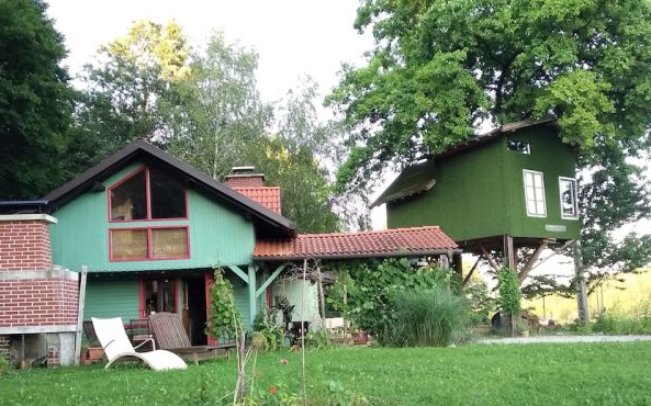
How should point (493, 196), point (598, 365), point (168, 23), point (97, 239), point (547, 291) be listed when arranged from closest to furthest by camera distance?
1. point (598, 365)
2. point (97, 239)
3. point (493, 196)
4. point (547, 291)
5. point (168, 23)

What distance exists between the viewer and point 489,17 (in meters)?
23.2

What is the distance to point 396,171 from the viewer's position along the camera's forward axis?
2676cm

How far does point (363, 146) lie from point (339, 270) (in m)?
8.88

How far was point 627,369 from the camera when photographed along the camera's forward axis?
7.98 meters

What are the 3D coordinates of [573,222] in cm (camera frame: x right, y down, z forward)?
(843, 65, 2379)

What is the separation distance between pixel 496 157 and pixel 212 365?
46.9 ft

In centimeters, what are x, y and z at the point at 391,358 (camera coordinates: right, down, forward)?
(97, 230, 1035)

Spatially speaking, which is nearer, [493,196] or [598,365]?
[598,365]

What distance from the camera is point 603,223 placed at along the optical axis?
26079 mm

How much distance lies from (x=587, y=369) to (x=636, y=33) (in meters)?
17.0

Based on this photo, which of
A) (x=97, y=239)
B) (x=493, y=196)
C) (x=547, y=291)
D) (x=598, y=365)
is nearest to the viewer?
(x=598, y=365)

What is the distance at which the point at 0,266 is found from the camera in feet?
40.3

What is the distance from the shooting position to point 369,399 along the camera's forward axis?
6252 millimetres

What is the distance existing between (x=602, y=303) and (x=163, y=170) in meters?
17.6

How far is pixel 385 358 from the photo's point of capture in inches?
409

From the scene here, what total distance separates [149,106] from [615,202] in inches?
894

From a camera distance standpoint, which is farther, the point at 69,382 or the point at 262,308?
the point at 262,308

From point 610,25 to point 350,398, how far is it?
20890mm

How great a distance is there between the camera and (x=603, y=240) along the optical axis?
25.7m

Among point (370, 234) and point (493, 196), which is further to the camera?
point (493, 196)

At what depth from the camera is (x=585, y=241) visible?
26.0 meters

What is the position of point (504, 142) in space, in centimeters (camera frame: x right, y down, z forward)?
(568, -193, 2219)
